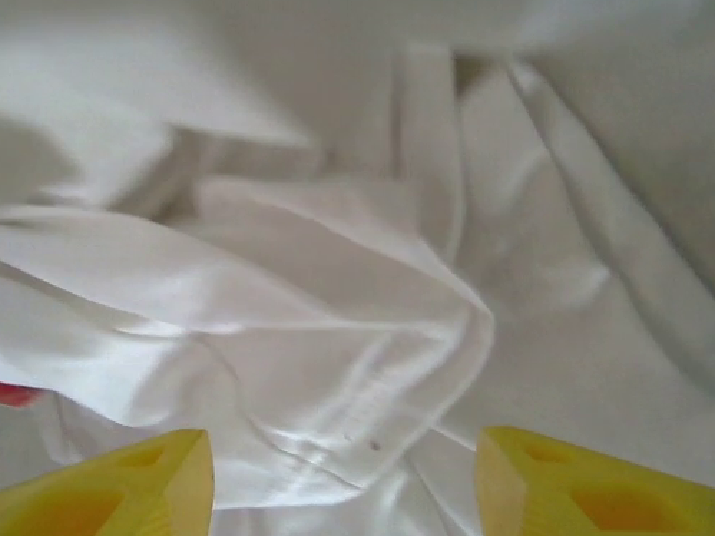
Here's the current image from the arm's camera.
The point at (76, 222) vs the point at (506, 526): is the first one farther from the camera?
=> Yes.
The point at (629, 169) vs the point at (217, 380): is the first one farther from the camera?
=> No.
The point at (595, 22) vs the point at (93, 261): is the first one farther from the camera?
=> No.
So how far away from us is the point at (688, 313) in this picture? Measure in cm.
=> 12.4 centimeters.
